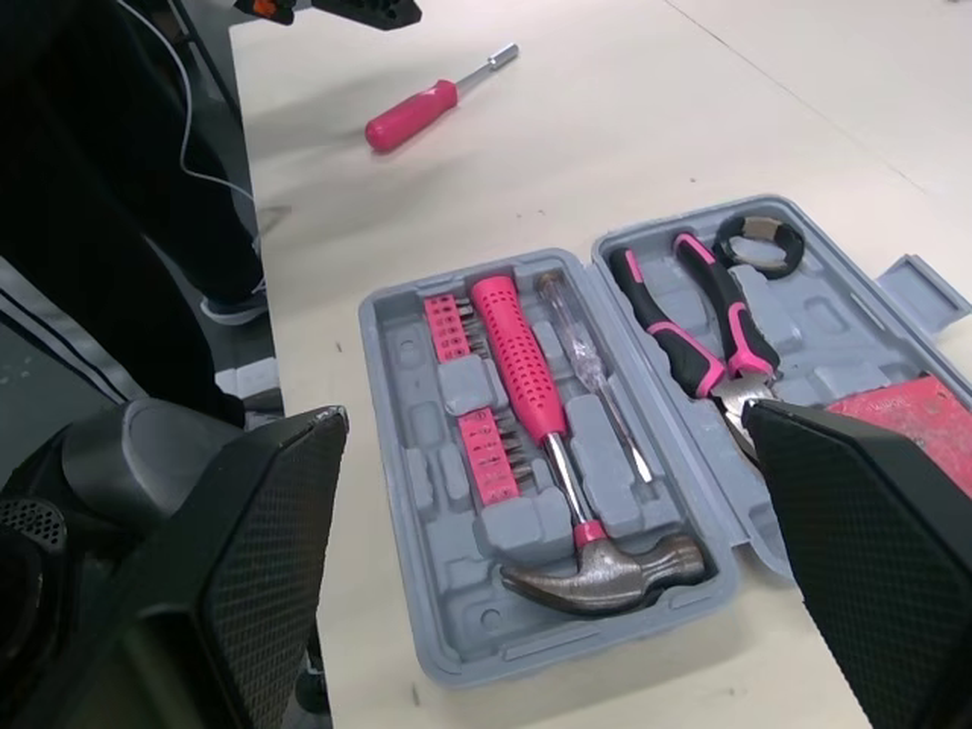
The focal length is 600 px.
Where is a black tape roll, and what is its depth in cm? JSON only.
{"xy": [775, 231], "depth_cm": 32.9}
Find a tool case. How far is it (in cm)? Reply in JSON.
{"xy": [848, 333], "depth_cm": 28.2}
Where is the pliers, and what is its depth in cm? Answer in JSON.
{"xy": [734, 383], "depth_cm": 26.7}
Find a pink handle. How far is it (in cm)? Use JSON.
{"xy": [392, 128], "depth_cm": 43.1}
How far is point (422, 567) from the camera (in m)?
0.233
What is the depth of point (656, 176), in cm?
40.0
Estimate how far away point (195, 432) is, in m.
0.400
